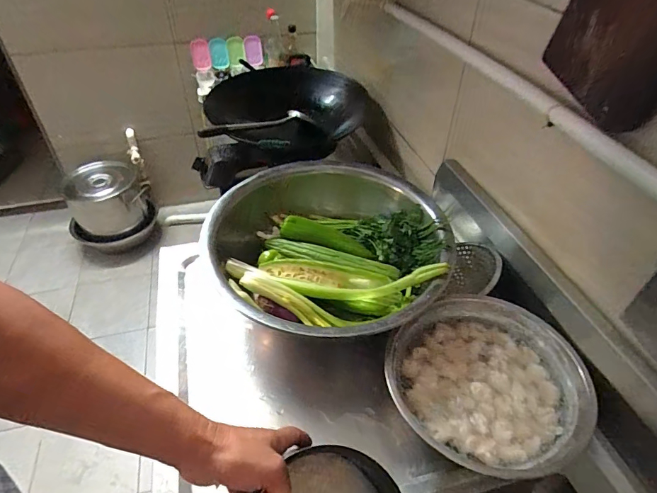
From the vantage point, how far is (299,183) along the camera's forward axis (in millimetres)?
912

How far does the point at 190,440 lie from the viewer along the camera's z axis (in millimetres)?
368

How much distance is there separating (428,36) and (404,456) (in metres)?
0.921

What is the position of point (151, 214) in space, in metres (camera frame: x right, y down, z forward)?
(-0.939, -0.167, 2.234)

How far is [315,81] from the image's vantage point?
1.396 meters

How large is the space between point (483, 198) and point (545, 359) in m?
0.367

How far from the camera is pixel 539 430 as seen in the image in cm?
56.3

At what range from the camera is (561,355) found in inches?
24.41

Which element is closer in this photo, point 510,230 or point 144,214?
point 510,230

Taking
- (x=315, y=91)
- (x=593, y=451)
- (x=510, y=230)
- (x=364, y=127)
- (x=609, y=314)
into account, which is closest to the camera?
(x=593, y=451)

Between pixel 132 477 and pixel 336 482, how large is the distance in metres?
1.084

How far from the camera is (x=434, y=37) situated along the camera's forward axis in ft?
3.351

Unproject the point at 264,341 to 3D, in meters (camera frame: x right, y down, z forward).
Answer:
(-0.109, 0.160, 0.713)

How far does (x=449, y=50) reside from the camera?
1046 mm

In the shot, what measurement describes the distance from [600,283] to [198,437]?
0.593 meters

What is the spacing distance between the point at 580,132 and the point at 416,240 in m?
0.312

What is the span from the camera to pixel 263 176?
868mm

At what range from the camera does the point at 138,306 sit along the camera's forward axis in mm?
2005

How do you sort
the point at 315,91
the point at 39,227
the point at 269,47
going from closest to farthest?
the point at 315,91 → the point at 269,47 → the point at 39,227

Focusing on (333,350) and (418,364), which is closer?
(418,364)

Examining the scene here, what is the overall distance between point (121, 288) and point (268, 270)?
1.559m

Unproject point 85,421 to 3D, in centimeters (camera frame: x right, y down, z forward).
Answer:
(-20.2, 14.6, 35.0)

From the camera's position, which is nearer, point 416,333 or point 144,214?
point 416,333
